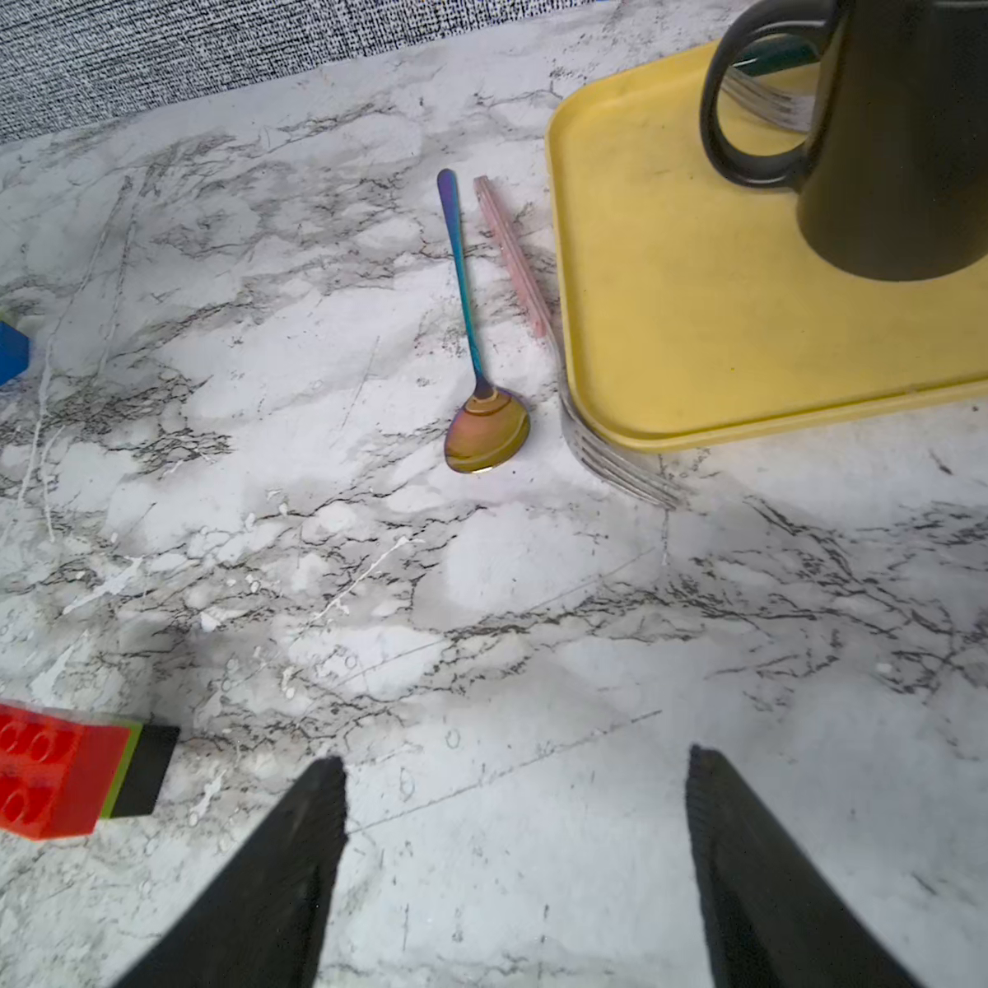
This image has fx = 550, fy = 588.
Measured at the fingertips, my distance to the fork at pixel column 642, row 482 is 5.7 inches.
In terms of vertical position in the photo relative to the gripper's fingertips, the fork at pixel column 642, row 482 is further up.
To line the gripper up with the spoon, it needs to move 0.4 inches left.
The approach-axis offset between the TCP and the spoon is 6.4 inches.
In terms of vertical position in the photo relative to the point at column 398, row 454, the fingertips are further down.
